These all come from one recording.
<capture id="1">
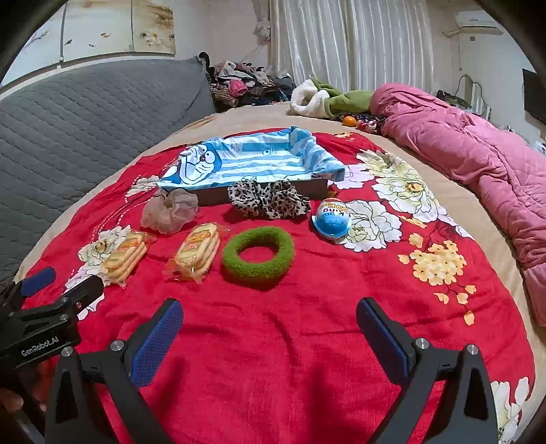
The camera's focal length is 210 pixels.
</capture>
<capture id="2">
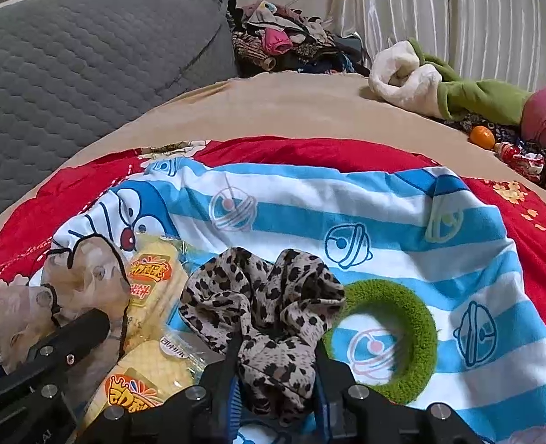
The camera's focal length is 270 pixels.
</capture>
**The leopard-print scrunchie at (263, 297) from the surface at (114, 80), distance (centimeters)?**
Estimated: 88.2 centimetres.

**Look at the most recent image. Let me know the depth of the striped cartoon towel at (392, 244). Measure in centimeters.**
The striped cartoon towel at (392, 244) sits about 18.5 centimetres away.

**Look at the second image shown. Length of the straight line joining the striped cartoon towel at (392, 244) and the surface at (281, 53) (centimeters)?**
roughly 148.1 centimetres

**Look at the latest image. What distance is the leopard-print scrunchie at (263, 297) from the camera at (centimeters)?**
It's about 11.8 centimetres away.

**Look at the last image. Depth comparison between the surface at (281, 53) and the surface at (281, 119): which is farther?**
My answer is the surface at (281, 53).

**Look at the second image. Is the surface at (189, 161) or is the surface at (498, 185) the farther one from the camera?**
Looks like the surface at (498, 185).

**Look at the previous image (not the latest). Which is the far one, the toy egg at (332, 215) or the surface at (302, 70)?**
The surface at (302, 70).

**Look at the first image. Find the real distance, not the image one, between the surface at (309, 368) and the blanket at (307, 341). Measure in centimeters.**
I'd say 2.3 centimetres.

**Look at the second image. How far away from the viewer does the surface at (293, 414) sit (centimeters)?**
Around 7.8 centimetres.

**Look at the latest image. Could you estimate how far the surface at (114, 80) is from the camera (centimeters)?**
66.5 centimetres.

